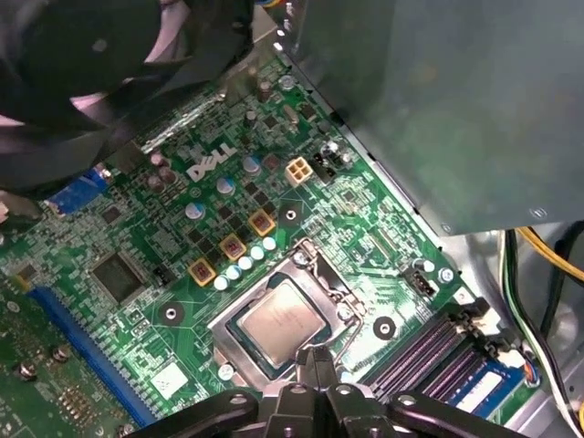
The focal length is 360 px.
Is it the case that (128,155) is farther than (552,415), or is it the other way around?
(552,415)

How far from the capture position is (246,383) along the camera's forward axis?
17.1cm

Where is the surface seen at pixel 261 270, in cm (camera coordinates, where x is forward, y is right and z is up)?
(17.9, -1.5, -2.3)

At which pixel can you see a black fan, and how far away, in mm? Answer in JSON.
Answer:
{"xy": [81, 54], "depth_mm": 83}

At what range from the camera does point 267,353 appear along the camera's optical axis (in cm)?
17.2

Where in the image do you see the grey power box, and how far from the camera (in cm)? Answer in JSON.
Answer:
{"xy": [456, 99], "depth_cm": 12.4}

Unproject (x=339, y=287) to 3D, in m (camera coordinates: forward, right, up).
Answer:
(0.183, 0.024, -0.033)

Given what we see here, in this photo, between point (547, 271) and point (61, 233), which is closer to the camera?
point (61, 233)

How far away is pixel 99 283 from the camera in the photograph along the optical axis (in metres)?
0.169

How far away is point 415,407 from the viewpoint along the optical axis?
0.096 m

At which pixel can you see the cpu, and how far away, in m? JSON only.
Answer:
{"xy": [277, 326], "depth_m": 0.173}

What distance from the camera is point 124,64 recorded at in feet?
0.314

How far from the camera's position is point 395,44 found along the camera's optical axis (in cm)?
13.0

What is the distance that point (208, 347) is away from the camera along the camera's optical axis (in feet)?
0.569

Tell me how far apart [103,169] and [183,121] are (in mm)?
45

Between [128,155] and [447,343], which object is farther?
[447,343]

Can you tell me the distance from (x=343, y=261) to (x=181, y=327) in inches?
3.40

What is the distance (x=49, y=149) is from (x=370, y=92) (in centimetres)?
12.8

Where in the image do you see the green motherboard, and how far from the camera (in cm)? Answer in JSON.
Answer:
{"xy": [182, 236], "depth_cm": 17.7}

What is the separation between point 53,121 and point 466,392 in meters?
0.202

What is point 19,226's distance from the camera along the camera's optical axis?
0.530 ft
